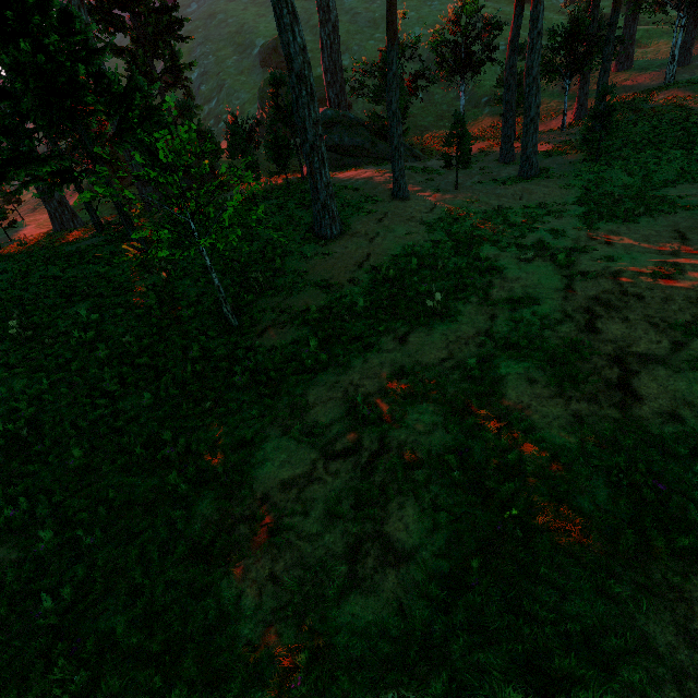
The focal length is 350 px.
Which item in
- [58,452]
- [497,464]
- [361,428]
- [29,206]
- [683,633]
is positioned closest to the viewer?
[683,633]

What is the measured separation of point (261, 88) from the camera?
117ft

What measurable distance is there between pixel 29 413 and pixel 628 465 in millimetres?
12729

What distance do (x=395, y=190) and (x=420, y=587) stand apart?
58.2 ft

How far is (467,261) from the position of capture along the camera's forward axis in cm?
1227

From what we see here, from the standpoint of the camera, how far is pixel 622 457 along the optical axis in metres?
4.70

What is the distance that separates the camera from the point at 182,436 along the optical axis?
7.73 m

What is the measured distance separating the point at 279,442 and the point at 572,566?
5026 mm

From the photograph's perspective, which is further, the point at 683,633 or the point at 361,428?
the point at 361,428

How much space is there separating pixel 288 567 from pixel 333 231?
12900 mm

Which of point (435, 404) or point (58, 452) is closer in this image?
point (435, 404)

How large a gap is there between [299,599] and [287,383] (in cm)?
499

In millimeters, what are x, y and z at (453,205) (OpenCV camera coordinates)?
(5195, -7153, 17406)

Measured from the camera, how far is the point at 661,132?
2077 cm

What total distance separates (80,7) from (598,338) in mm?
33590

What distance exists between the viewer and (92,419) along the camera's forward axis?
8680mm

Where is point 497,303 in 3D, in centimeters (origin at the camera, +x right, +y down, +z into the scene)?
(412, -125, 966)

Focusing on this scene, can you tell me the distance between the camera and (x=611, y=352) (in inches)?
275

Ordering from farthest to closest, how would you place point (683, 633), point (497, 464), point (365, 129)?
1. point (365, 129)
2. point (497, 464)
3. point (683, 633)

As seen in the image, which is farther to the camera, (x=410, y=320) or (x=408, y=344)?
(x=410, y=320)

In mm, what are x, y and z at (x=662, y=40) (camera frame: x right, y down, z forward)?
(31586, -31036, 35156)

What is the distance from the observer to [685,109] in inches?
872

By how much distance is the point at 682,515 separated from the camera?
423cm
